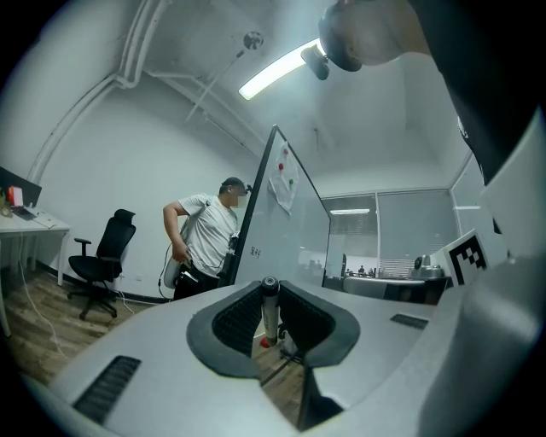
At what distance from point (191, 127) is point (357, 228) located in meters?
3.267

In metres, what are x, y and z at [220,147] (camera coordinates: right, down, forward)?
(-1.041, -1.418, 2.262)

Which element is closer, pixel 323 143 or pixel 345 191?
pixel 345 191

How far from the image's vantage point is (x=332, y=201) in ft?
7.144

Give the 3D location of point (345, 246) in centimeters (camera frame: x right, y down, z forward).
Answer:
(111.8, 42.6, 180.4)

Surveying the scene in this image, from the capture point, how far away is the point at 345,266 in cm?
169.8

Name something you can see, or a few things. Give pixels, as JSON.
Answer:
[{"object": "office chair", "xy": [103, 256]}]

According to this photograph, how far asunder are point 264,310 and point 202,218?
797 millimetres

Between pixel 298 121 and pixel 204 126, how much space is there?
1779 millimetres

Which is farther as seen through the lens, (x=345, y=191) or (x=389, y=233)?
(x=345, y=191)

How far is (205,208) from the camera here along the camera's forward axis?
2.573 ft

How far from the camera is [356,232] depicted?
1.781m

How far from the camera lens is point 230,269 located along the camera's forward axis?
1.055ft

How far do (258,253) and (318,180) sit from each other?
2.432 meters

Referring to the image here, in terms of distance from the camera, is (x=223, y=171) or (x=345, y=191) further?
(x=223, y=171)

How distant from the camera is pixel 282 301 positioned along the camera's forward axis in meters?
0.096

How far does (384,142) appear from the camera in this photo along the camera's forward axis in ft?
6.054

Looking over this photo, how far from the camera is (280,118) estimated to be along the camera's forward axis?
6.879 ft
